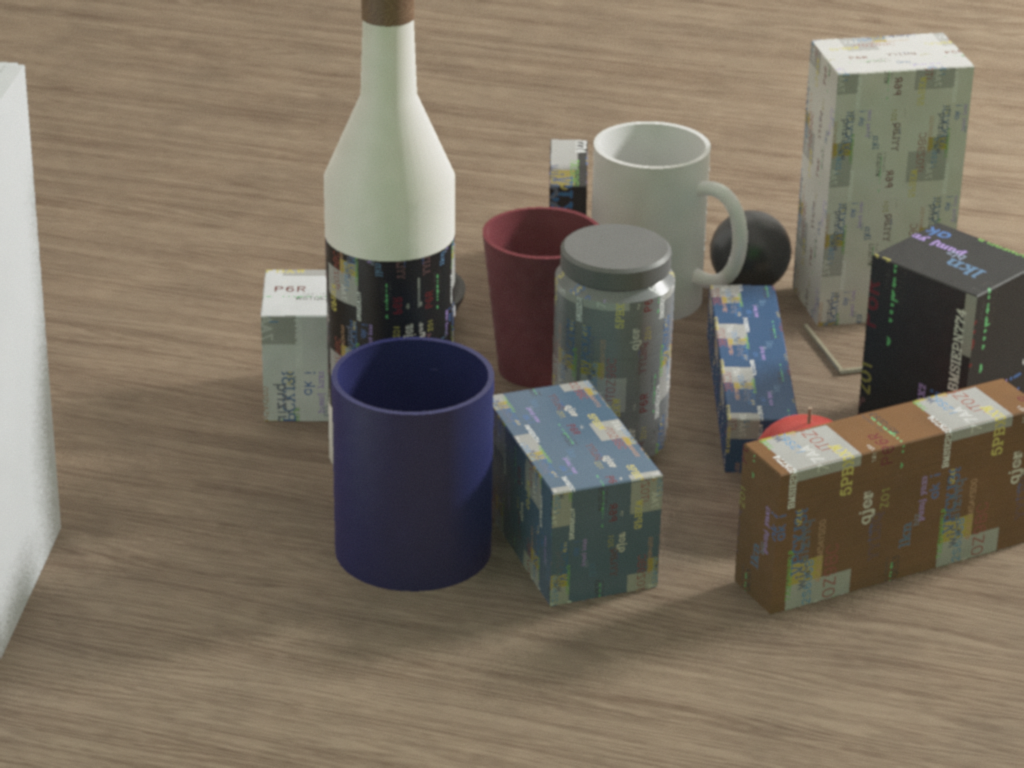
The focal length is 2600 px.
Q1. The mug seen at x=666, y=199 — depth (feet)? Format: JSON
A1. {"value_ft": 5.6}

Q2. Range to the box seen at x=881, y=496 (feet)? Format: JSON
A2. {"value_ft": 4.7}

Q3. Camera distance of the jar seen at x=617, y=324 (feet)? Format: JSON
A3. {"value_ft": 5.0}

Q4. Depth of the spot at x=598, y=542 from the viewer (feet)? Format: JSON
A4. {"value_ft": 4.7}

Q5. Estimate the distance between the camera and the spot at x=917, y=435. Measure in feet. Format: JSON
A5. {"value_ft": 4.7}

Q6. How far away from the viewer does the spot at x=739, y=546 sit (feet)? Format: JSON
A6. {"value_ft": 4.8}

